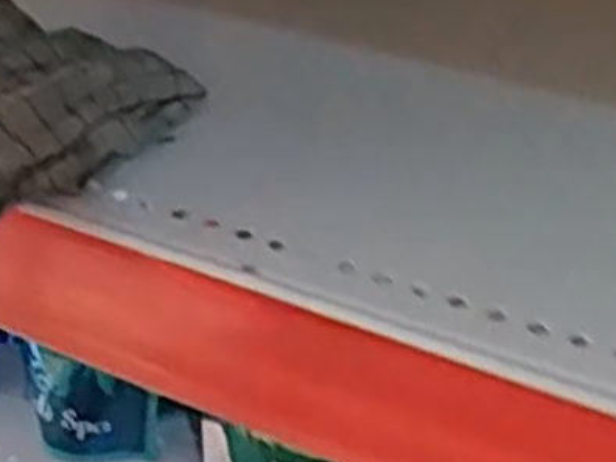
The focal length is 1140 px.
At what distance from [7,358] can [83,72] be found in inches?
7.83

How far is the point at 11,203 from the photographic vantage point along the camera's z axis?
375mm

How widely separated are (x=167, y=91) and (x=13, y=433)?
8.01 inches

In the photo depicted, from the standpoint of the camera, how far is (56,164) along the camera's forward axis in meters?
0.385

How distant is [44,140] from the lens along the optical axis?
38.5 cm

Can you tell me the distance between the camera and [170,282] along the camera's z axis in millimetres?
369

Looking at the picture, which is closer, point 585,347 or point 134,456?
point 585,347

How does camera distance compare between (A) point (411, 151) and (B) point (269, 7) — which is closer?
(A) point (411, 151)

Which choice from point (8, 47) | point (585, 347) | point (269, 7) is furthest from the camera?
point (269, 7)

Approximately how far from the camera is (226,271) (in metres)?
0.363

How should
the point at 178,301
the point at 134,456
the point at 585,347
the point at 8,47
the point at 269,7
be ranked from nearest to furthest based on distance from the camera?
1. the point at 585,347
2. the point at 178,301
3. the point at 8,47
4. the point at 134,456
5. the point at 269,7

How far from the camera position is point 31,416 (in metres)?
0.534

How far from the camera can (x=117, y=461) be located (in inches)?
20.76

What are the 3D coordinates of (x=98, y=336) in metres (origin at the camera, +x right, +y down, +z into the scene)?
(-0.073, 0.037, 0.396)

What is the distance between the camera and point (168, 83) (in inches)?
17.00

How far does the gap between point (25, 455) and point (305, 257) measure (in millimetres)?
224

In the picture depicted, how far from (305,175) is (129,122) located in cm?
6.9

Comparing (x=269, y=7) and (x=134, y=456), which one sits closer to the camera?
(x=134, y=456)

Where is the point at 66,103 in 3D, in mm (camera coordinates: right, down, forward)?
(-85, -45, 398)

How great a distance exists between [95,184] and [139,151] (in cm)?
2.7

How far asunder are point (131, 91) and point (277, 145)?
6.2 centimetres

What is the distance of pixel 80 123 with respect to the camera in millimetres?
397

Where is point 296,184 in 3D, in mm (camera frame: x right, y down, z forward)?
(-4, -17, 424)
